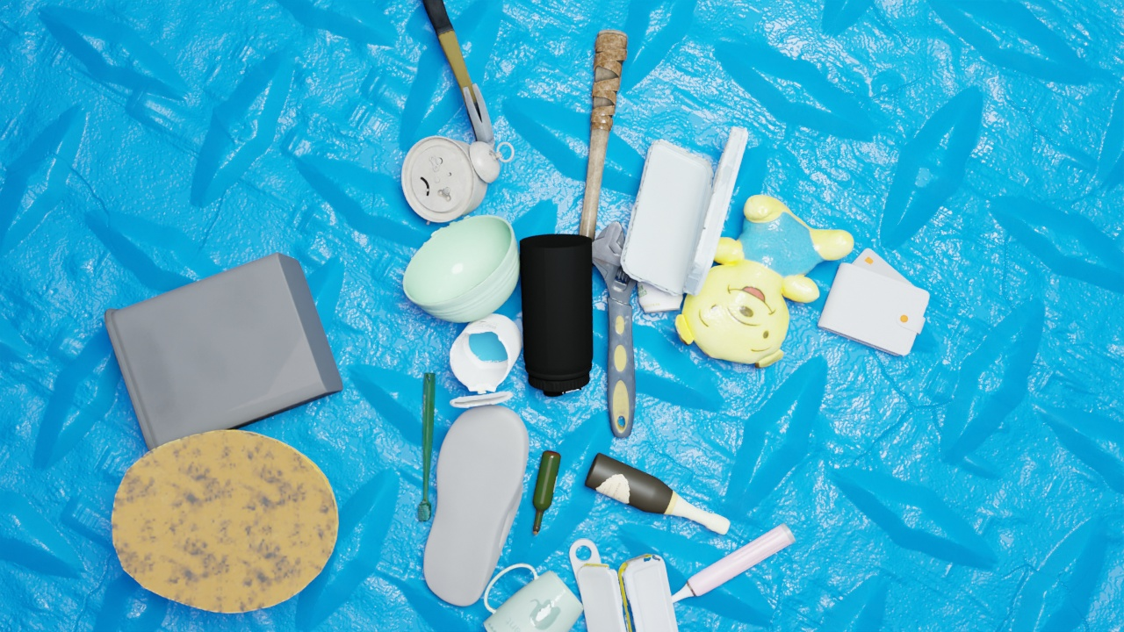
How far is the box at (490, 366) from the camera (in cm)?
95.8
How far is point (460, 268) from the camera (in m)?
0.949
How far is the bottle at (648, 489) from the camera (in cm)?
100.3
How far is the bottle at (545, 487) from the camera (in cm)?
101.6
